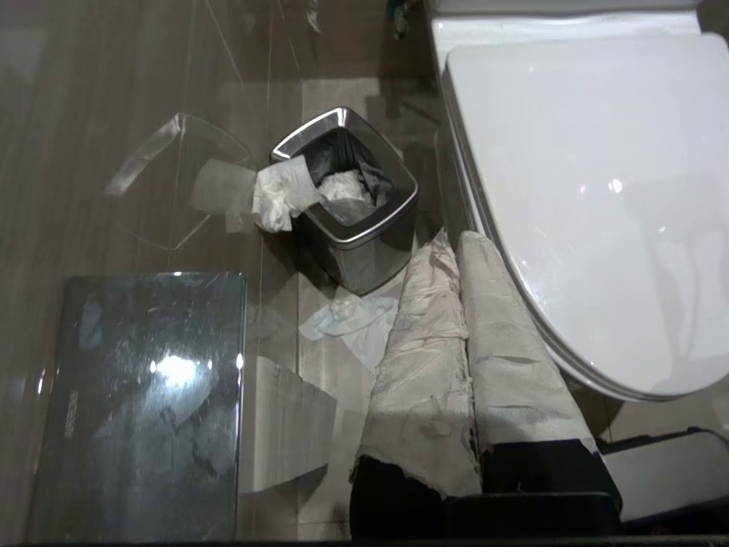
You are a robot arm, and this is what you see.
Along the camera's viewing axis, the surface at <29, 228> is 281 millimeters out.
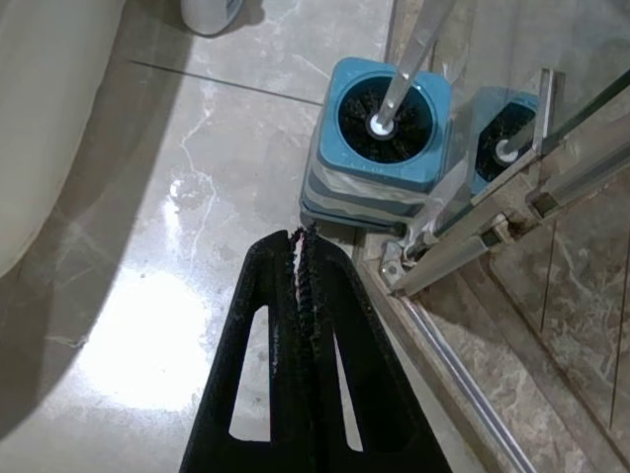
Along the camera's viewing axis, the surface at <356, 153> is 532 millimeters out.
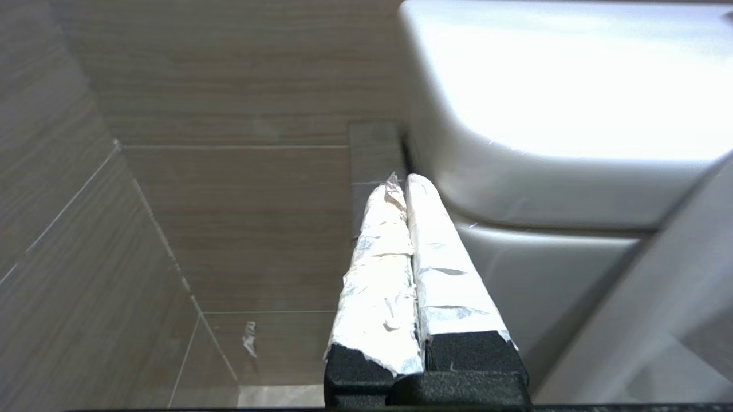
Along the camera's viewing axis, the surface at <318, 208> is 508 millimeters out.
